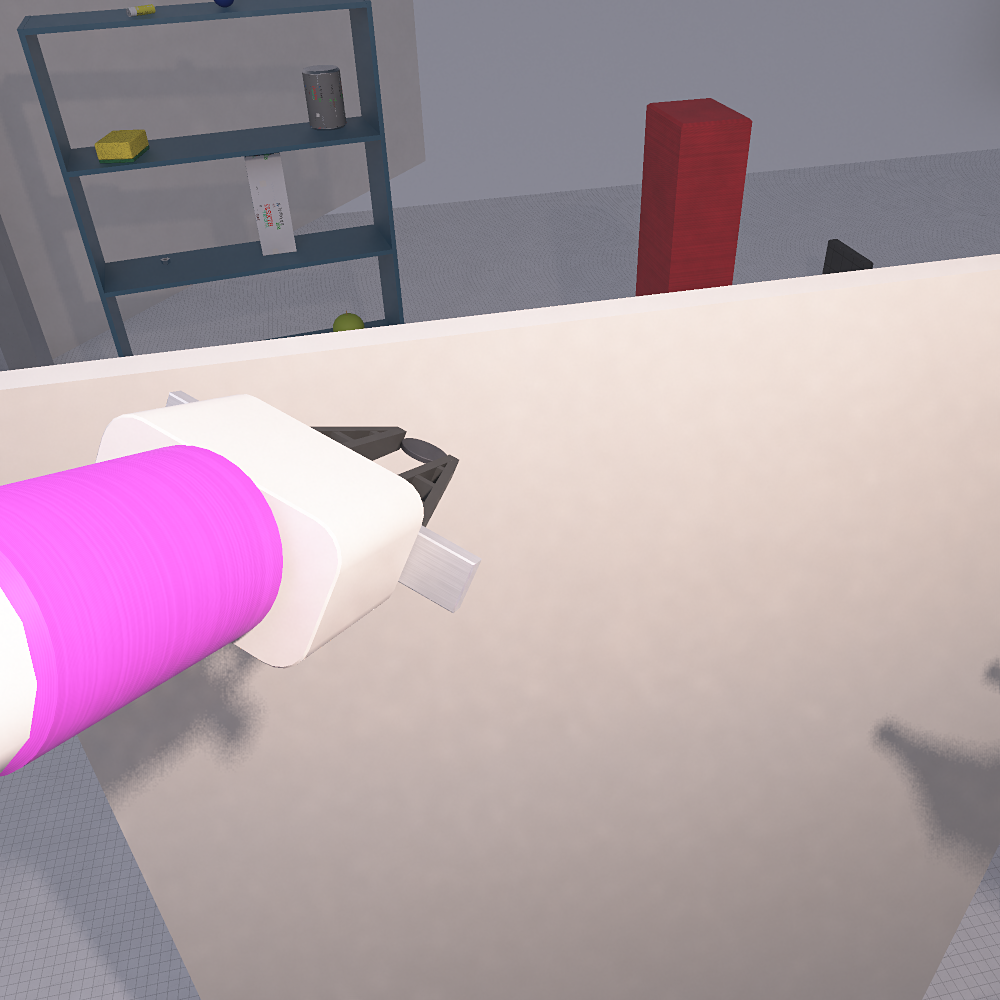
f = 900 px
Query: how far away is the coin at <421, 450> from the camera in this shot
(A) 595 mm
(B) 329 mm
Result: (B) 329 mm
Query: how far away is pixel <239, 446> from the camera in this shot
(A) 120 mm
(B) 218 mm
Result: (B) 218 mm
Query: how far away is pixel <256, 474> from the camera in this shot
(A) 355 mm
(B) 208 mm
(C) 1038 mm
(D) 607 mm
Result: (B) 208 mm
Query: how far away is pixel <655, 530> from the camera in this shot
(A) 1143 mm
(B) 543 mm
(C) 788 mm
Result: (B) 543 mm
